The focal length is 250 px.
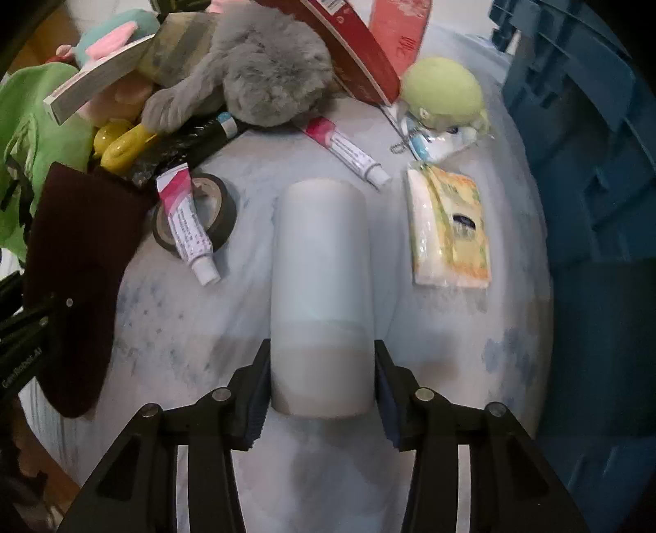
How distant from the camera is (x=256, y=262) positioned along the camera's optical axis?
0.460 feet

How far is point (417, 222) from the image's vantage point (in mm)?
137

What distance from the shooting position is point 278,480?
0.349 ft

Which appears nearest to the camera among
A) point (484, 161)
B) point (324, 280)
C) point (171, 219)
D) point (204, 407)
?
point (204, 407)

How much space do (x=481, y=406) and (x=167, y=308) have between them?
20.2cm

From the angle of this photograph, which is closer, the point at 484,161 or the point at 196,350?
the point at 196,350

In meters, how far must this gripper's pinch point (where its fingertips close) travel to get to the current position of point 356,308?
0.045

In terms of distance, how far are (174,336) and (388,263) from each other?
0.133 meters

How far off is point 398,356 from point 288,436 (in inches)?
2.91

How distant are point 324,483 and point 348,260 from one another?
123mm

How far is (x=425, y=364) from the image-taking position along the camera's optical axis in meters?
0.126

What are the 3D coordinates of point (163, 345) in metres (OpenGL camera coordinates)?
(-0.098, -0.042, -0.126)

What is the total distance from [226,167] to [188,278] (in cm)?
8.3

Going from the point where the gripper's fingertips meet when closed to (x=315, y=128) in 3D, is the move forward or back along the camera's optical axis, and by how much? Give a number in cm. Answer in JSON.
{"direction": "forward", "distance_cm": 2.9}

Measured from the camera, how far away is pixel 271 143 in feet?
0.541

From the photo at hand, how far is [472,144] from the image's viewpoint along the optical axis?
0.511ft

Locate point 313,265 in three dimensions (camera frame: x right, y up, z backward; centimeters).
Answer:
(-0.5, 0.4, -9.4)

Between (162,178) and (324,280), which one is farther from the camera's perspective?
(162,178)

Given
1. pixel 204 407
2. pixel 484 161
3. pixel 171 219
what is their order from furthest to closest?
pixel 484 161 > pixel 171 219 > pixel 204 407

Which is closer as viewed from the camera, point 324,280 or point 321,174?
point 324,280

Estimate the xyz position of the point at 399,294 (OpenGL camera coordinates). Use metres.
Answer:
(0.041, -0.010, -0.136)

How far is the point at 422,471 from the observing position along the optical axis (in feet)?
0.143

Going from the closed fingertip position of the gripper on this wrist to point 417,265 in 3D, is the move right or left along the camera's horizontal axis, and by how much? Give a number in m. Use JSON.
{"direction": "right", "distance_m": 0.050}

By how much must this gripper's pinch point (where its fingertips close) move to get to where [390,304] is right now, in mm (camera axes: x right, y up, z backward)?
(34, 21, -5)

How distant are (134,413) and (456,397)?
0.667 ft

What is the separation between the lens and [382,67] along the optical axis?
13.3 cm

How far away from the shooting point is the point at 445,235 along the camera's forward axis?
13.1 cm
